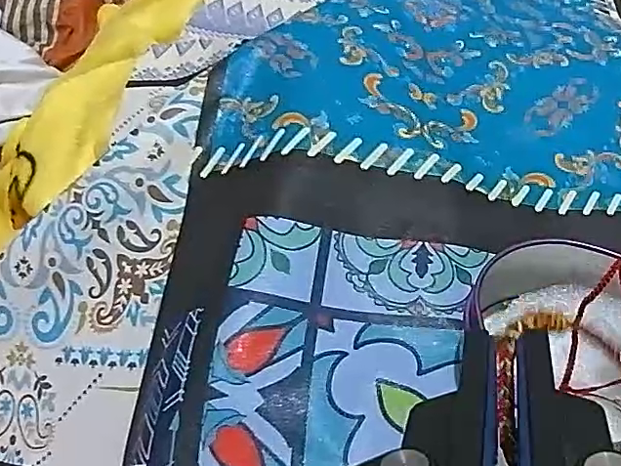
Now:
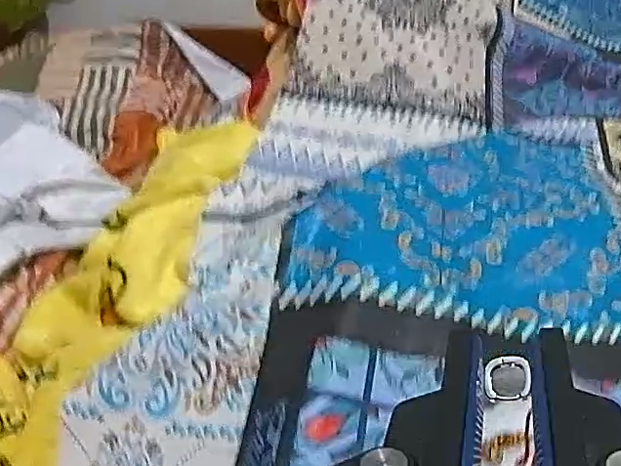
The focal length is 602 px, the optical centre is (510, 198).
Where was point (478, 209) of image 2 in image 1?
[471, 47]
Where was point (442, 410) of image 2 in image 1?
on the gripper
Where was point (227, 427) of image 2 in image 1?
[128, 351]
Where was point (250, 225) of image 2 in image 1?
[183, 86]
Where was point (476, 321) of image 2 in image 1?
[472, 186]
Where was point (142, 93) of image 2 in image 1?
out of view
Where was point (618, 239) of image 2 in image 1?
out of view
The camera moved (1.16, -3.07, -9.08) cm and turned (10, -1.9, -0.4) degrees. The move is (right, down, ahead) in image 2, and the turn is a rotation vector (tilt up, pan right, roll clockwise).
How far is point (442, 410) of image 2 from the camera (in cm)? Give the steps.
In image 1: it moves with the camera, so can't triangulate
Estimated depth ≈ 9.3 cm
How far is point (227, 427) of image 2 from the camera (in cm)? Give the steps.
In image 1: (128, 351)
Lens distortion: too large to triangulate
Estimated depth ≈ 26.0 cm
